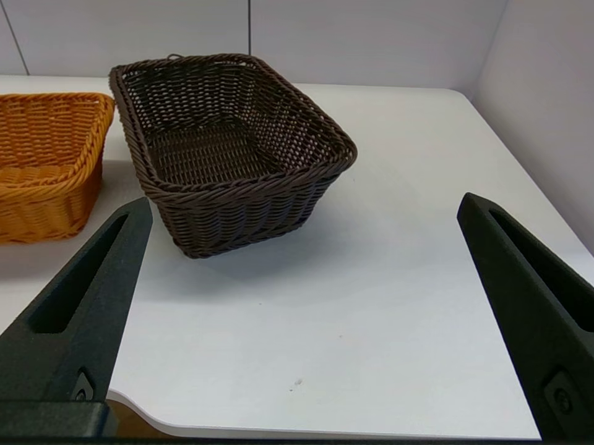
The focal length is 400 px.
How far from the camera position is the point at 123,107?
400 millimetres

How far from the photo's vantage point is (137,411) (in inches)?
10.31

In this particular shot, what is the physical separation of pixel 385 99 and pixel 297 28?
7.55 inches

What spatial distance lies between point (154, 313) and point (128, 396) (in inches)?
2.82

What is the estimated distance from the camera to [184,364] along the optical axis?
28.8cm

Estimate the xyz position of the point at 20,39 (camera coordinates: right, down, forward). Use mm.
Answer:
(-489, -324, 668)

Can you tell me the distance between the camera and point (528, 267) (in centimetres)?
9.7

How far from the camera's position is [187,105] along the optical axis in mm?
551

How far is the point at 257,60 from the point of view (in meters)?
0.54

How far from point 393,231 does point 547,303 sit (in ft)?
1.11

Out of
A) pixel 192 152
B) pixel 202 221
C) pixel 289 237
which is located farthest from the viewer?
pixel 192 152

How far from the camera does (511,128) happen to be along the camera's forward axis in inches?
25.82

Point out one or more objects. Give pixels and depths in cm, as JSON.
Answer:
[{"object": "table", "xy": [365, 309], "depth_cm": 34.1}, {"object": "dark basket", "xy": [229, 148], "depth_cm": 53.1}]

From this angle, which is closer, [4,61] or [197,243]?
[197,243]

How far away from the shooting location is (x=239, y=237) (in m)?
0.37

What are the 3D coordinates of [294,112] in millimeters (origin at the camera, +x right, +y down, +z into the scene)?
(-3, -125, 453)

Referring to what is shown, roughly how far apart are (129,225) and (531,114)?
658 millimetres
